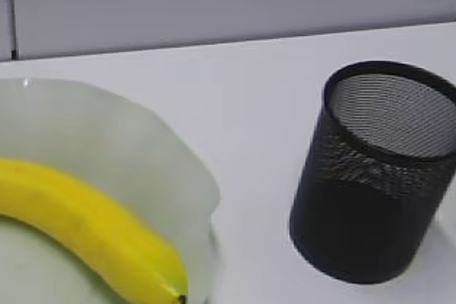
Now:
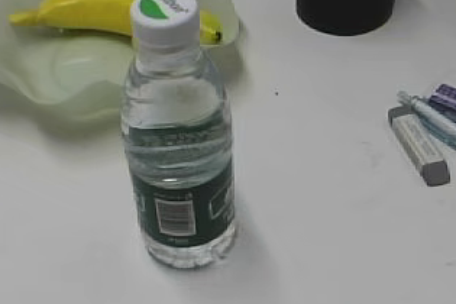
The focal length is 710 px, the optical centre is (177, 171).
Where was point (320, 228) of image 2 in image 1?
out of view
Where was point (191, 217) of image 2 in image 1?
out of view
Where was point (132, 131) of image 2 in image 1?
out of view
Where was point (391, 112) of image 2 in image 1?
out of view
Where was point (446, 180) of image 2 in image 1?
out of view
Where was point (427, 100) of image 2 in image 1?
out of view
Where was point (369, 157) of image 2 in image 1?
out of view
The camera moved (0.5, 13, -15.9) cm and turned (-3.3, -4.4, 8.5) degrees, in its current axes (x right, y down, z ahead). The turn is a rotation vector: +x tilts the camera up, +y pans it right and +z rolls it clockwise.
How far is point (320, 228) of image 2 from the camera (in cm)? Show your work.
In image 1: out of view, so can't triangulate
Estimated depth ≈ 43.8 cm
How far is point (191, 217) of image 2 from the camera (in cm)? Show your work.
In image 1: out of view, so can't triangulate
Estimated depth ≈ 38.3 cm
